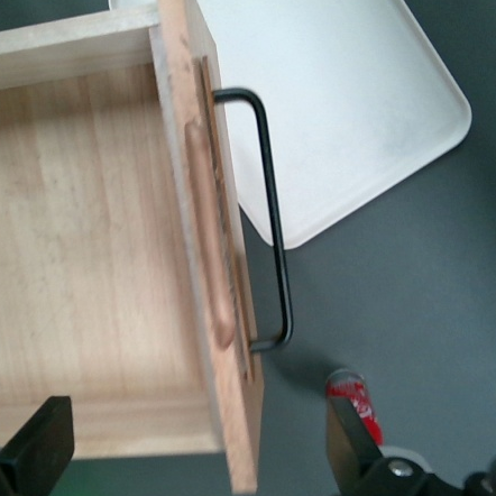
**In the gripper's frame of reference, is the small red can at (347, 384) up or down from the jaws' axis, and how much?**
Down: 0.144 meters.

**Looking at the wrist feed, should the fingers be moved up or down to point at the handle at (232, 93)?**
Up.

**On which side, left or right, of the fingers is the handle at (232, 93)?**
Right.

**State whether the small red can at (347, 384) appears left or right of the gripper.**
Right.

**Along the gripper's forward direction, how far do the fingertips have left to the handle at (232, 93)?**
0.123 meters.

